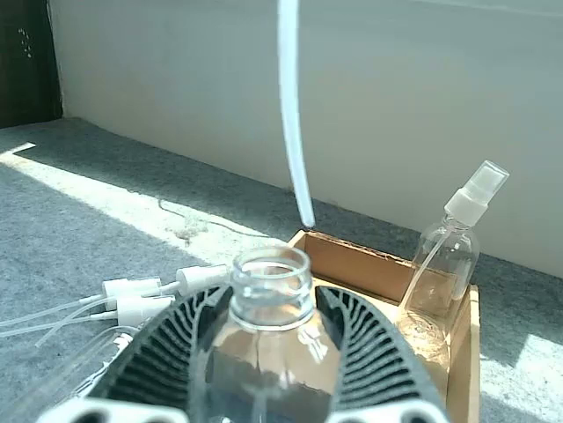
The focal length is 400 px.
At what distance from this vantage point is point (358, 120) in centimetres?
45.8

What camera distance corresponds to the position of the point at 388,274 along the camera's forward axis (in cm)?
34.3

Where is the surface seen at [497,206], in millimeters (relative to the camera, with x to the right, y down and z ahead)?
(218, -6, 421)

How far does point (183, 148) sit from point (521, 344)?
0.492 meters

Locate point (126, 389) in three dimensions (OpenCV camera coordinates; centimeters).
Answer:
(-3.2, 3.4, 7.6)

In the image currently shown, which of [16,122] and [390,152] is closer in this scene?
[390,152]

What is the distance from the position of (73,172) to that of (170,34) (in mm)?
223

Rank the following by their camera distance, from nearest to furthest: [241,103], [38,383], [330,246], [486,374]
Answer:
[38,383] < [486,374] < [330,246] < [241,103]

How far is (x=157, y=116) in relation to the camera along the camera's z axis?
60.5cm

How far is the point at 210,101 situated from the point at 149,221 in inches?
8.18

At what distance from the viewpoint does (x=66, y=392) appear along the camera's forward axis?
239mm

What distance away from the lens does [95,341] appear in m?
0.275

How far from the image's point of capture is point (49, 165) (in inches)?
20.47

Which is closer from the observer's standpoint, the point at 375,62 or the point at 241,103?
the point at 375,62

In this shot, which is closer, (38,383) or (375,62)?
(38,383)

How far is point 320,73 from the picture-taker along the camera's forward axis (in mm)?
460

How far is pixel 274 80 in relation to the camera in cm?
49.0

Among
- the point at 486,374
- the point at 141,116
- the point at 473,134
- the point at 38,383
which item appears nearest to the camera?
the point at 38,383

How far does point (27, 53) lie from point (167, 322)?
2.353 feet

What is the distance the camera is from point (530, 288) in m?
0.393

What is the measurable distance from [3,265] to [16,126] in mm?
412

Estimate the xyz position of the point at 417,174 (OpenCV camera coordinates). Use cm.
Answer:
(14.2, -4.3, 44.8)

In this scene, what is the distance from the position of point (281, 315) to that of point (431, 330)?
0.243 m
